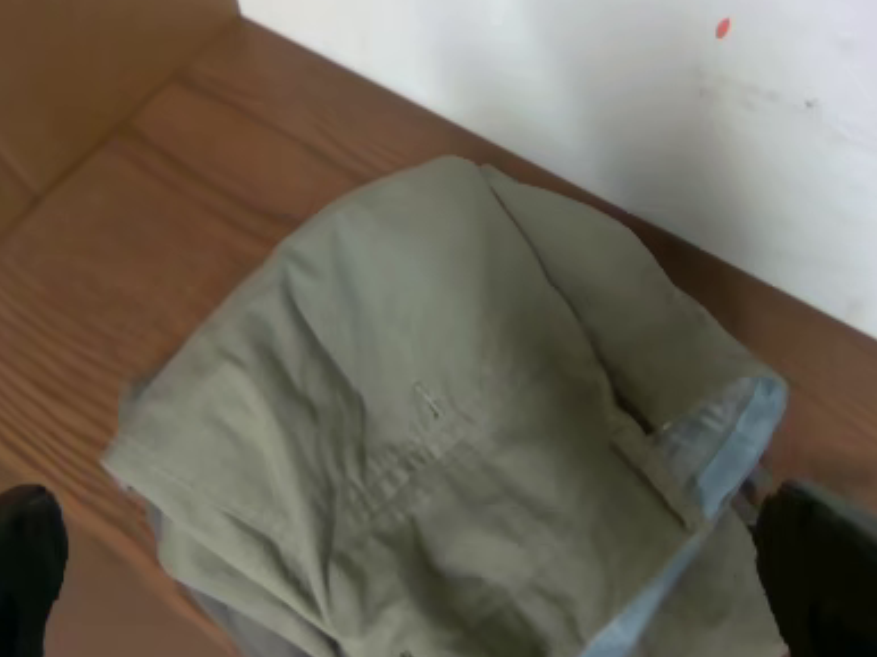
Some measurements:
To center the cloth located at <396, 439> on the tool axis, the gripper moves 9 mm left and 171 mm down.
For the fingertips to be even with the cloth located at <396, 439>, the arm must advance 221 mm.
